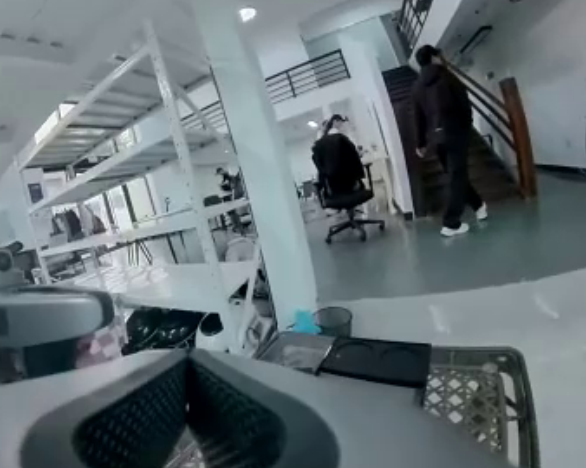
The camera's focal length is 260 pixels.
- lens-to-point at 264,35 distance: 20 feet
- depth of the point at 139,276: 6 feet
- distance camera to the point at 411,175: 10 feet
- true distance the point at 139,276 to the point at 319,97: 20 feet
- the point at 51,103 depth value: 6 feet
- more distant: the point at 404,357 or the point at 283,278: the point at 283,278
- the point at 319,97 distance to camera: 21 feet
